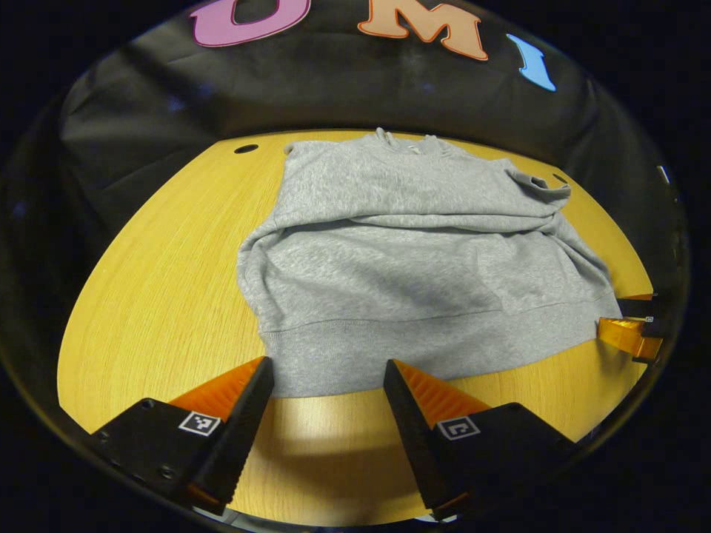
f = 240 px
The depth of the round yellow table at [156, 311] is 6.0 inches.
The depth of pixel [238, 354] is 5.5 inches.
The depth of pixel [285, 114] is 17.0 inches.
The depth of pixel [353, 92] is 15.4 inches.
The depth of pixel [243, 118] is 16.6 inches.
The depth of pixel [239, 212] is 9.7 inches.
